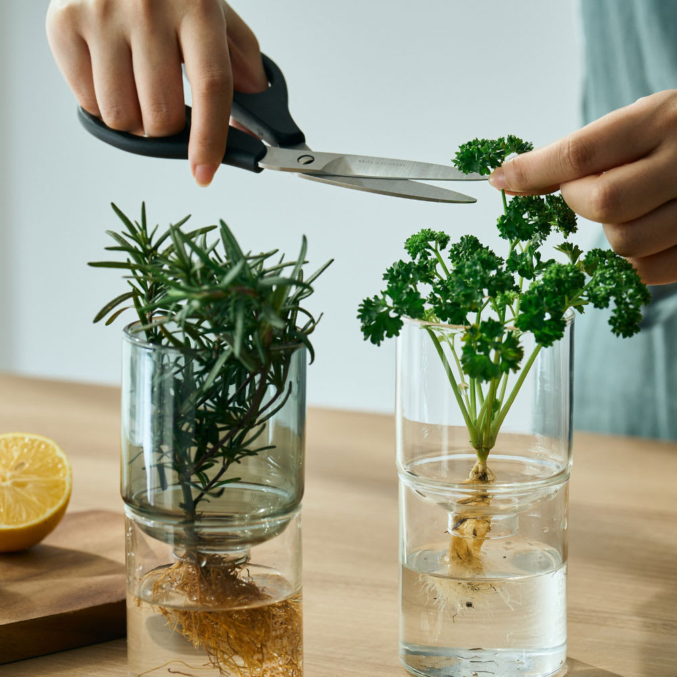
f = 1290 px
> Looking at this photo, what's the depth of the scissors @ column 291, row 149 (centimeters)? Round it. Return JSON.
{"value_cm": 64}
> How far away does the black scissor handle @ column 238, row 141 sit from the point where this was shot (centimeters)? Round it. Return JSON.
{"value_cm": 63}
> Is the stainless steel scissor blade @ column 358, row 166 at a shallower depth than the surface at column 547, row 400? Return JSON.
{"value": false}
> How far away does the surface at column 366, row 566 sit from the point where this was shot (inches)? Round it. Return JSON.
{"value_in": 26}
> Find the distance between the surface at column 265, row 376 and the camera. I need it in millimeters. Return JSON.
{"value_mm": 466}
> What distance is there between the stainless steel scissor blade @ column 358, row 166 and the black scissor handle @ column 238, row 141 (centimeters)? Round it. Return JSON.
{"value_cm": 6}
